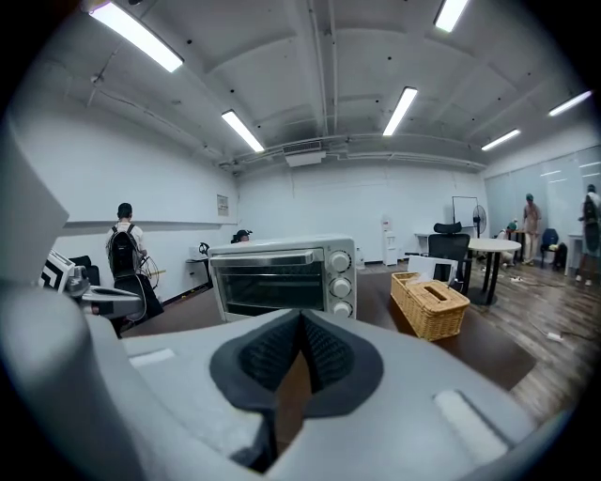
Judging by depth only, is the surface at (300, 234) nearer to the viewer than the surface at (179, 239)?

Nope.

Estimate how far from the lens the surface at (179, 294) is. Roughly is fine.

2.2 metres.

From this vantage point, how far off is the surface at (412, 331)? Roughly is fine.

0.3 metres.

